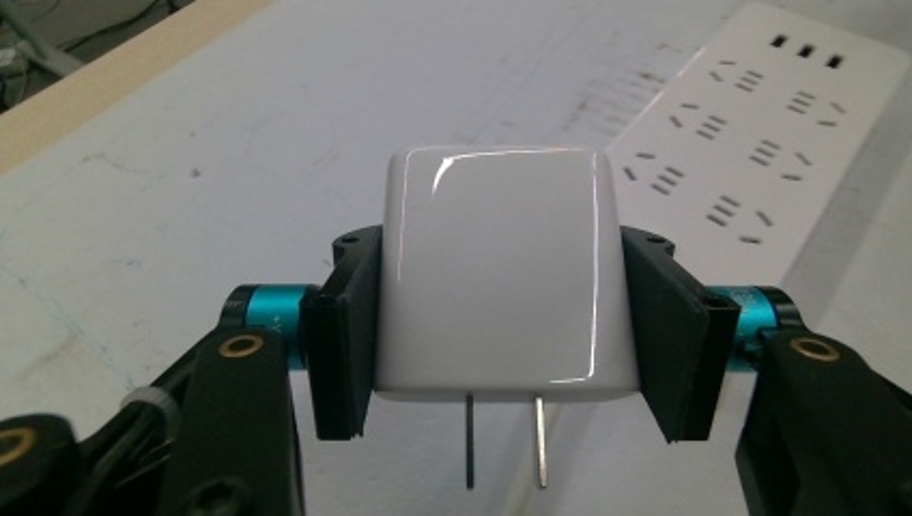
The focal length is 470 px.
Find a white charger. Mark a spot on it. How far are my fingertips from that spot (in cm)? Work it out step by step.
Where the fingertips would meet: pixel (496, 289), depth: about 11.4 cm
White charger: pixel (504, 308), depth: about 9.0 cm
Ahead = object depth - fingertip depth = 9.0 - 11.4 = -2.4 cm
Right of the fingertips: about 0.0 cm
Down from the fingertips: about 0.2 cm
Distance = sqrt(ahead^2 + right^2 + down^2) = sqrt((-2.4)^2 + 0.0^2 + 0.2^2) = 2.4 cm
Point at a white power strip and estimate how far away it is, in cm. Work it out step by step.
Pixel: (732, 155)
Edges: (670, 88), (836, 186)
Span in the image = sqrt((836 - 670)^2 + (186 - 88)^2) = 193 px
Real span: about 8.4 cm
Distance from the camera = focal length * real span / span in the image = 470 * 8.4 / 193 = 20.5 cm
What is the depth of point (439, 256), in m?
0.094
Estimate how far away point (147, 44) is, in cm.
33.9
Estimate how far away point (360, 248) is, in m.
0.095
